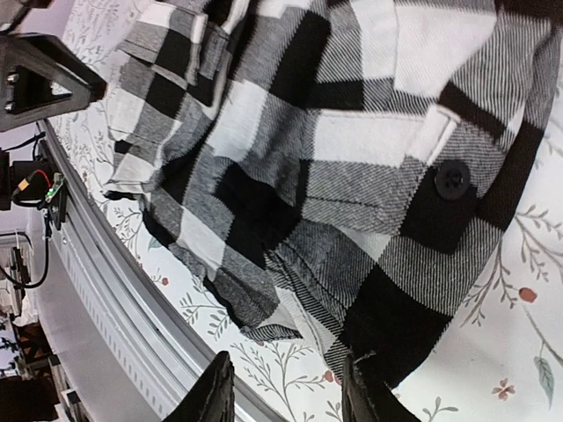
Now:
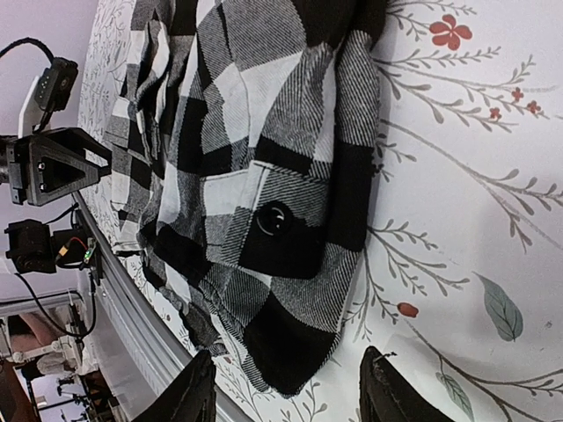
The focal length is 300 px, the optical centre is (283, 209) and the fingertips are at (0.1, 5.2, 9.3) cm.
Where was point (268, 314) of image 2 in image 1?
[372, 293]
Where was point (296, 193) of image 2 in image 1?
[483, 158]
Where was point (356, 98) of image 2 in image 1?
[545, 84]
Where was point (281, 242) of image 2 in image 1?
[452, 209]
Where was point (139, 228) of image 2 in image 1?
[160, 164]
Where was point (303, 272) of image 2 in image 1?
[450, 246]
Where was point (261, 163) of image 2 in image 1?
[448, 114]
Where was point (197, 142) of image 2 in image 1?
[310, 66]
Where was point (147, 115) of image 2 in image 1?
[206, 24]
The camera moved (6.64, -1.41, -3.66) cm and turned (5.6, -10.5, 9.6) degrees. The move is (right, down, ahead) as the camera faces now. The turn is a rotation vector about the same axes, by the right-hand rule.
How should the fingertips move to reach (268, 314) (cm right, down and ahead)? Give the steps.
Match in image 1: (372, 293)
Lens distortion: small
With the camera's turn undone = (372, 293) rotated by (-5.6, 10.5, -9.6) degrees = (457, 311)
Shift in x = 457 - 268 = 189 px
Pixels from centre = 457 - 283 = 174 px
Depth = (focal length * move right - pixels from centre * move ahead) / shift = (300 * 6.64 - 174 * (-3.66)) / 189 = (1992 - (-636.84)) / 189 = 2628.84 / 189 = 13.9 cm
Right of the camera ≈ -0.7 cm
Down from the camera ≈ 5.1 cm
Offset = (right, down, depth) - fingertips = (-0.7, 5.1, 13.9) - (0.1, 5.2, 9.3) = (-0.8, -0.1, 4.6) cm
Between the fingers? no
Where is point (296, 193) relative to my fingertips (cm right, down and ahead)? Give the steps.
Match in image 1: (483, 158)
Lens distortion: too large to triangulate
Depth ≈ 10.3 cm
Right of the camera = (x - centre x) * depth / focal length = (296 - 283) * 10.3 / 300 = 0.4 cm
Down from the camera = (y - centre y) * depth / focal length = (193 - 209) * 10.3 / 300 = -0.5 cm
Offset = (right, down, depth) - fingertips = (0.4, -0.5, 10.3) - (0.1, 5.2, 9.3) = (0.3, -5.7, 1.0) cm
Between the fingers? no
